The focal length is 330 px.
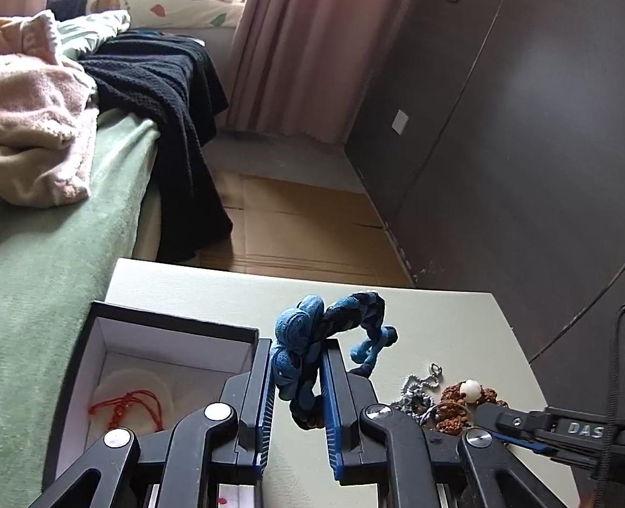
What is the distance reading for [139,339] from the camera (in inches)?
7.02

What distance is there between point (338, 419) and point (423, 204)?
3.514 feet

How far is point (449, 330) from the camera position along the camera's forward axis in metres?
0.318

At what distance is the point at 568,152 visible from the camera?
55.0 cm

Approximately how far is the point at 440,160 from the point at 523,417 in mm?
974

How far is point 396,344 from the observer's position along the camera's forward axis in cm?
28.4

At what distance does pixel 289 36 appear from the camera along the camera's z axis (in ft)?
3.892

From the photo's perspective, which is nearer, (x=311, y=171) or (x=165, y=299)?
(x=165, y=299)

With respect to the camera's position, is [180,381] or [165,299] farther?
[165,299]

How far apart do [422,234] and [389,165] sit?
37.5 cm

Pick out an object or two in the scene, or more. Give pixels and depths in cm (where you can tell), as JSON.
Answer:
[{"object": "open black box", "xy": [164, 325], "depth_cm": 17.2}, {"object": "red cord bracelet", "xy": [123, 405]}, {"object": "blue braided bracelet", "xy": [320, 336]}]

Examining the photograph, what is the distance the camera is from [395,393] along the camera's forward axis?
0.246 metres

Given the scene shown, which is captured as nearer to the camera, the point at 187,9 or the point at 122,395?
the point at 122,395

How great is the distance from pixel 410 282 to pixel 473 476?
1.068 m

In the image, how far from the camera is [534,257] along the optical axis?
0.639 metres

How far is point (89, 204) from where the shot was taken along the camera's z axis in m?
0.295

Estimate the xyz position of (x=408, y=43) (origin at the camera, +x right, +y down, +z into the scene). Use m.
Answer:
(0.420, -0.895, 1.163)

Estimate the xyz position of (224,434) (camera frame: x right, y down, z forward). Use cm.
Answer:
(-2.1, 4.5, 7.1)
